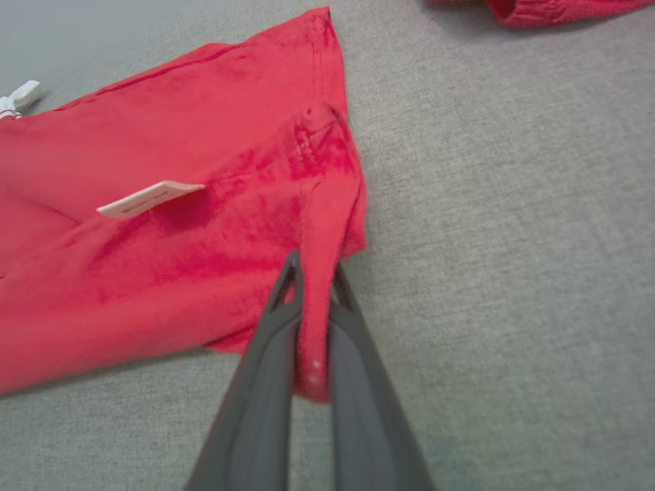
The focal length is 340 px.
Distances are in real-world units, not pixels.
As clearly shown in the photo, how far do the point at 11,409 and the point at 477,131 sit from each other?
0.816 ft

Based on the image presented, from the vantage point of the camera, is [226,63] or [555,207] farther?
[226,63]

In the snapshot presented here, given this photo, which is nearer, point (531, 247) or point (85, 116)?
point (531, 247)

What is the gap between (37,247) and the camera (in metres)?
0.18

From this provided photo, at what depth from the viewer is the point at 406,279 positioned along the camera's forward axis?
125 millimetres

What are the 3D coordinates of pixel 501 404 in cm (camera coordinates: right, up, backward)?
(5.3, -4.8, -10.3)

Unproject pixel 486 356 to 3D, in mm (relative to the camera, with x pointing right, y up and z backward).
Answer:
(51, -36, -109)

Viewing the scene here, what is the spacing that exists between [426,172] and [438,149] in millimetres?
12

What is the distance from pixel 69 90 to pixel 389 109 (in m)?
0.30

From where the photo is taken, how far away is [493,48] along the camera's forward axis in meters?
0.16

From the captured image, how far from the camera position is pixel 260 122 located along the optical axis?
0.577 feet

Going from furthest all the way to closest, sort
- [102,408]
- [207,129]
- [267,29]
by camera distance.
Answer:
1. [267,29]
2. [207,129]
3. [102,408]

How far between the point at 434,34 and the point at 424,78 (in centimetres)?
3.5

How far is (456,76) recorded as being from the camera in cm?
16.1

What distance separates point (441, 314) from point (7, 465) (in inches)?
7.74

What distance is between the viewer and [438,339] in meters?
0.11

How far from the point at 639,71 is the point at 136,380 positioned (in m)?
0.25

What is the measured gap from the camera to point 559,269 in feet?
0.37

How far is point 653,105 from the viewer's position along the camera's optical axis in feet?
0.43

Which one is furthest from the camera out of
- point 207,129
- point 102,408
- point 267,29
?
point 267,29

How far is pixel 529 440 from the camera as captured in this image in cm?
9.7

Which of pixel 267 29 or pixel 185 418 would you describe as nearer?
pixel 185 418

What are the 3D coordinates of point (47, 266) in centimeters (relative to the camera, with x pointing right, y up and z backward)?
(-13.5, -1.0, -15.3)
